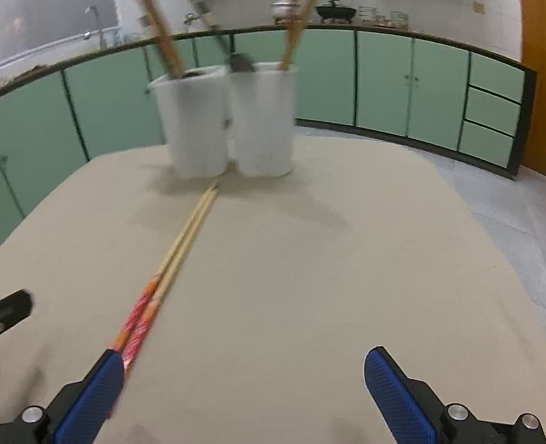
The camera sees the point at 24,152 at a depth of 95.8 centimetres.
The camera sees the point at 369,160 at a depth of 37.1 centimetres.
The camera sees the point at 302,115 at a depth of 214.5 centimetres.
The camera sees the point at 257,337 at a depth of 16.7 centimetres.
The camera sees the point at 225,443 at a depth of 11.4 centimetres.
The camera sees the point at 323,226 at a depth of 25.5 centimetres.
